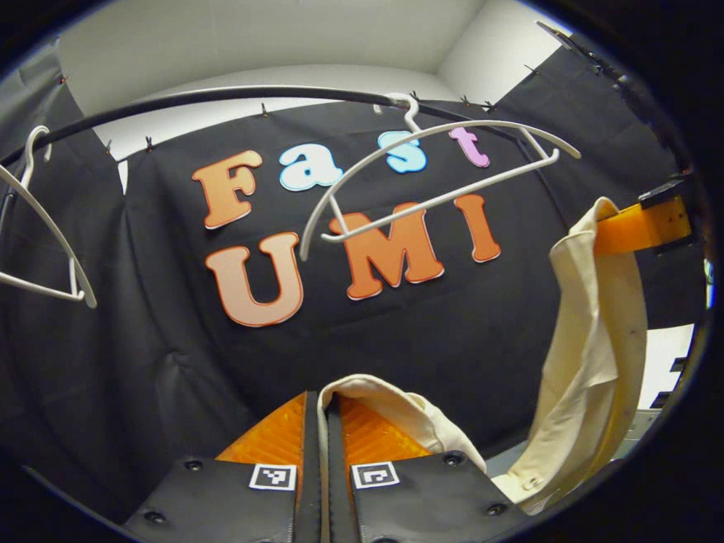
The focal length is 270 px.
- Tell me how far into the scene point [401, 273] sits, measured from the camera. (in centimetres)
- 89.1 centimetres
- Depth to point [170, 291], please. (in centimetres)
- 76.3 centimetres
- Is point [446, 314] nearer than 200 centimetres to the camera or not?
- yes
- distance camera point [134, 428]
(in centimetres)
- 38.2 centimetres
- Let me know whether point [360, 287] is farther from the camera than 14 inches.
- yes
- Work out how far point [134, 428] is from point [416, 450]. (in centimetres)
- 80.6 centimetres
